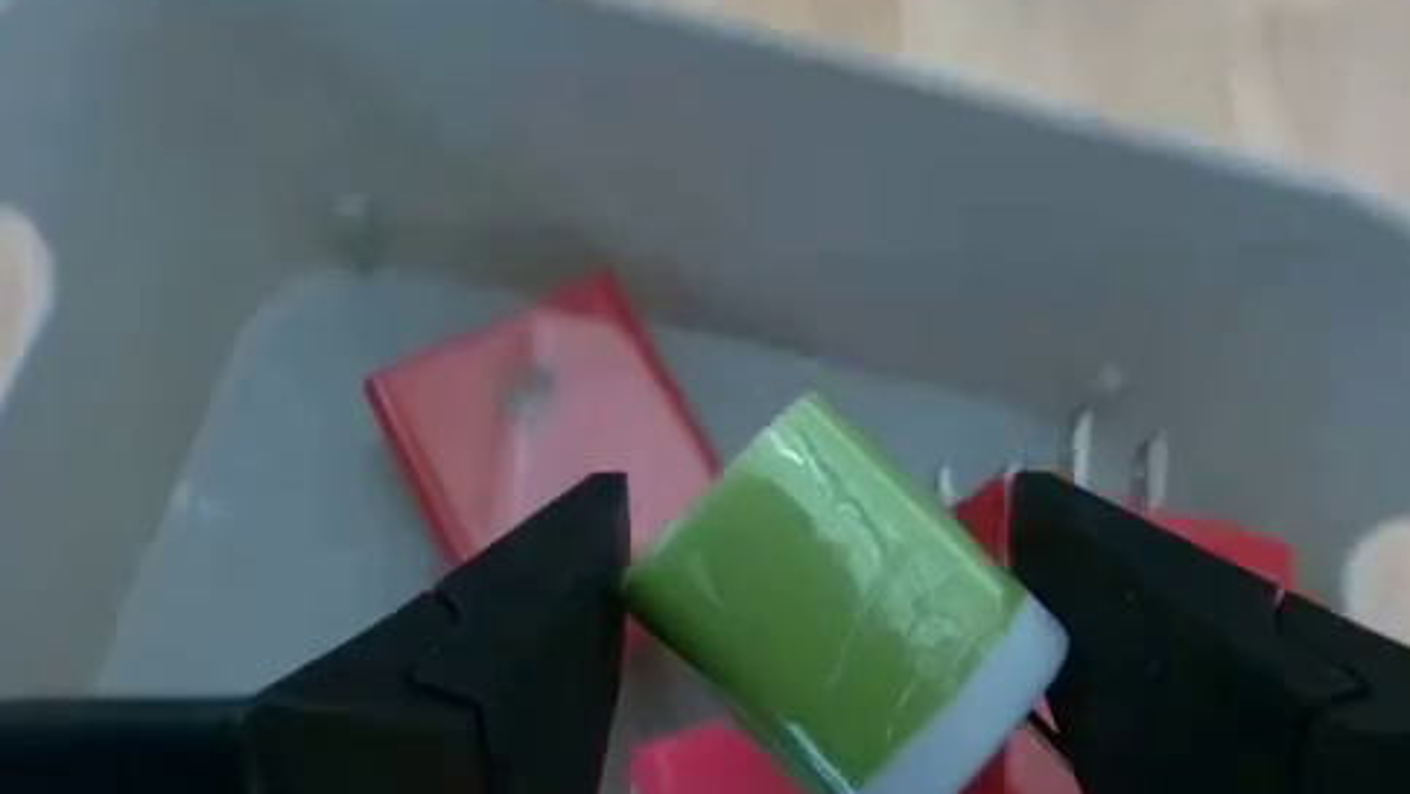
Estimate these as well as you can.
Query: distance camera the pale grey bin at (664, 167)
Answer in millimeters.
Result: 155 millimeters.
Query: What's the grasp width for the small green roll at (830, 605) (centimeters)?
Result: 3.3 centimeters.
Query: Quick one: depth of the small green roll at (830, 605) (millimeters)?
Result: 82 millimeters.
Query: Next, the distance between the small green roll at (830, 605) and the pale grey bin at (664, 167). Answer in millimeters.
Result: 92 millimeters.
